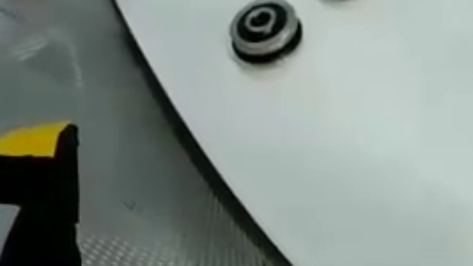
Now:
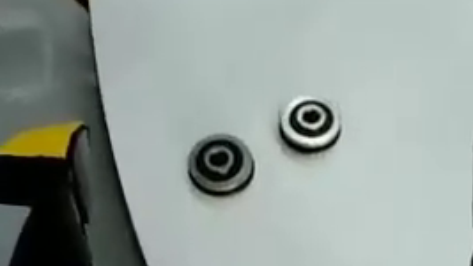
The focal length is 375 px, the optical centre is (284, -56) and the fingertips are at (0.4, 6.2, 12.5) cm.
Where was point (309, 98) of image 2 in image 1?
out of view
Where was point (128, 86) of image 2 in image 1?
[148, 2]
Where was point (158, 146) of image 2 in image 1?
[193, 40]
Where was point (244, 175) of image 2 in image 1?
[289, 30]
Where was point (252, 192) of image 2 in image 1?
[300, 49]
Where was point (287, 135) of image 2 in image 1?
out of view
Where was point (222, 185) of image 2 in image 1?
[268, 45]
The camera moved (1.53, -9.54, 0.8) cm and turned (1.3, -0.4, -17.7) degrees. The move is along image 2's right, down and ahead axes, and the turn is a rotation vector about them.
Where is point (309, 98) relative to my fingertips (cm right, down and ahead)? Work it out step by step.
In image 1: out of view, so can't triangulate
Depth ≈ 25.3 cm
Right of the camera ≈ 1.8 cm
Down from the camera ≈ 11.0 cm
Offset = (right, down, depth) - fingertips = (1.8, 11.0, 25.3) - (0.4, 6.2, 12.5) = (1.4, 4.8, 12.8) cm
Would the fingertips close on that exact spot? no
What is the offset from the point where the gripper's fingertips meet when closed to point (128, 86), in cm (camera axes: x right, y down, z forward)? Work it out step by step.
In image 1: (148, 2)
Lens distortion: too large to triangulate
Depth ≈ 27.8 cm
Right of the camera ≈ -13.0 cm
Down from the camera ≈ 11.8 cm
Offset = (right, down, depth) - fingertips = (-13.0, 11.8, 27.8) - (0.4, 6.2, 12.5) = (-13.4, 5.6, 15.3) cm
Would the fingertips close on that exact spot? no
